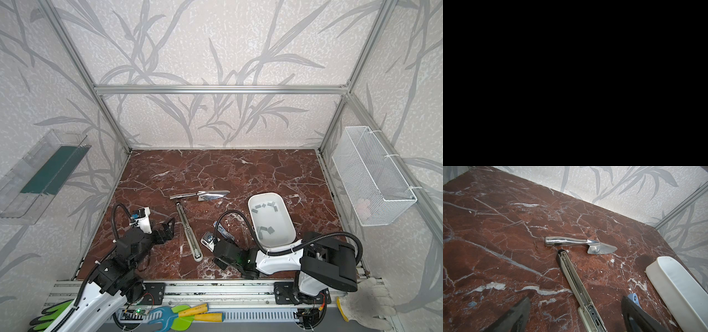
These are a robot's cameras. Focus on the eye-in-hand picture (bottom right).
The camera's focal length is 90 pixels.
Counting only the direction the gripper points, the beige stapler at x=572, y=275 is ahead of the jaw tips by 11.4 centimetres.
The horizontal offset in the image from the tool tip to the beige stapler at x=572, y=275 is 0.4 centimetres to the left.
